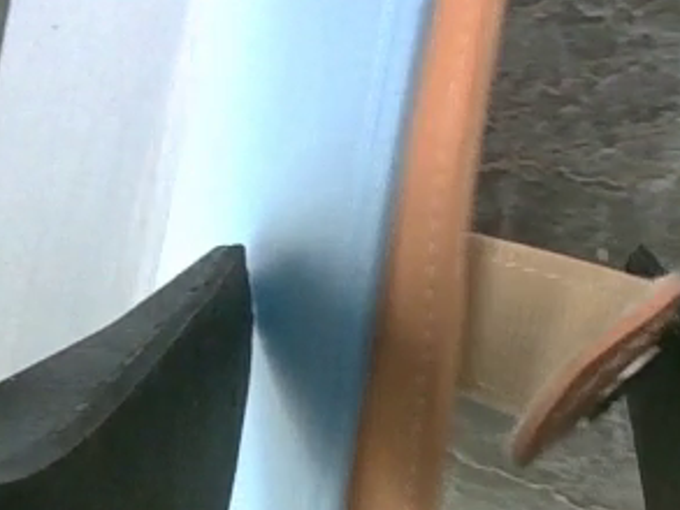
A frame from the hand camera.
range to the pale credit card at (59,140):
6.8 in
distance from camera to point (623,188):
6.5 in
point (660,77) z-depth:
6.3 in
viewer distance to point (502,487):
7.0 in
distance from camera to point (532,207):
6.7 in
point-to-point distance point (604,253)–the pale credit card at (59,140):
3.7 in
depth reading for point (256,112):
6.1 in
camera depth of point (604,253):
6.6 in
